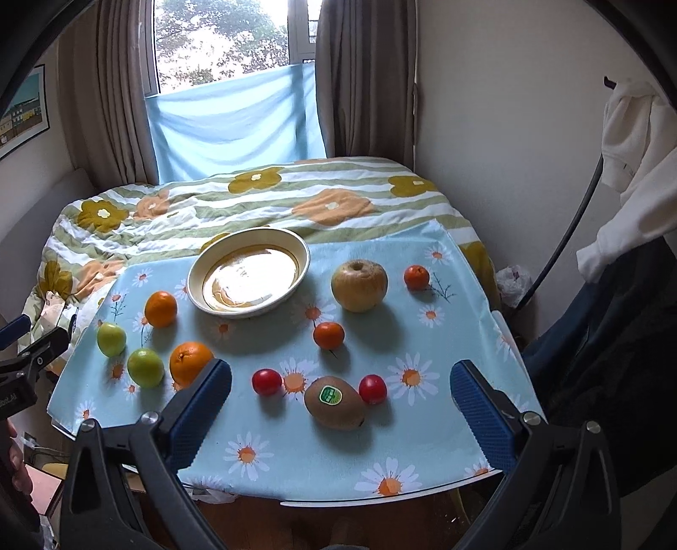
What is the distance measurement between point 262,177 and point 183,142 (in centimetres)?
75.9

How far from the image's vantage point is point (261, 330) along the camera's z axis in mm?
332

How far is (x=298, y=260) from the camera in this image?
411 mm

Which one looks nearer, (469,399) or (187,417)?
(187,417)

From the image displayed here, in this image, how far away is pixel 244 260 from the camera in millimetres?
423

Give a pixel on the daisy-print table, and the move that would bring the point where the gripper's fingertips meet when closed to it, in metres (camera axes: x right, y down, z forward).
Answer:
[423, 456], offset (0.084, 0.132, 0.083)

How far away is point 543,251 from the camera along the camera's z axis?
630 mm

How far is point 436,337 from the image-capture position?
31.6 centimetres

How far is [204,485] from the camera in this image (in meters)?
0.18

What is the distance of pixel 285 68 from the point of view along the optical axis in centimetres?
107.8

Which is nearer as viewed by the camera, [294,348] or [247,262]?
[294,348]

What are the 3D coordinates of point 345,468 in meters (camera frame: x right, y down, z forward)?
(0.006, 0.175, 0.209)

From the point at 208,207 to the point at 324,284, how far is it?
0.84 meters

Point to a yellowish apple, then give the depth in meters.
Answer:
[359,285], 0.308 meters

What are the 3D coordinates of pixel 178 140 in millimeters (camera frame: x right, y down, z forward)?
(-1013, -935, 1206)

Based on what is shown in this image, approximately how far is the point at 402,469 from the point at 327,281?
278mm

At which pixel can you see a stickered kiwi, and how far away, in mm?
(334, 402), 228 mm

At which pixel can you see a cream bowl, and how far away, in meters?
(304, 250), 0.397 meters

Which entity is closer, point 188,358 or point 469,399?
point 469,399

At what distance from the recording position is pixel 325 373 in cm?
28.8

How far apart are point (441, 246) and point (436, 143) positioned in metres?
0.98
